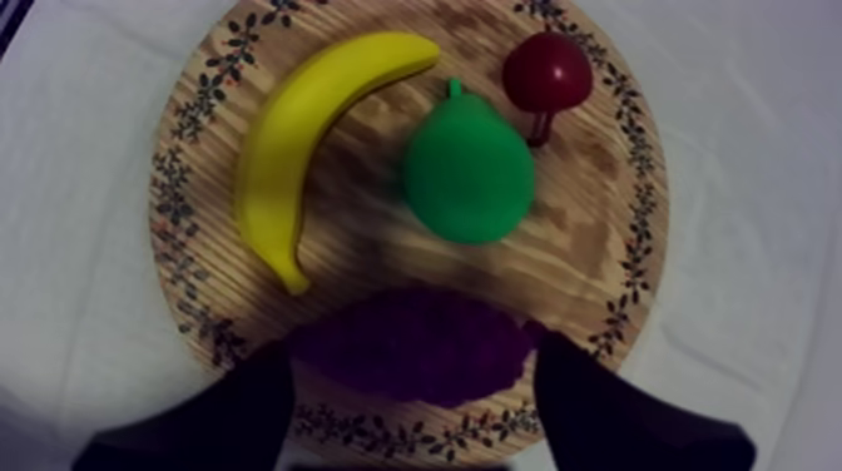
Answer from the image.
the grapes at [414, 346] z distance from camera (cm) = 20.9
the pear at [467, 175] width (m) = 0.064
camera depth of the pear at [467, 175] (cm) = 21.5
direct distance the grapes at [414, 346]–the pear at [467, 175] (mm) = 79
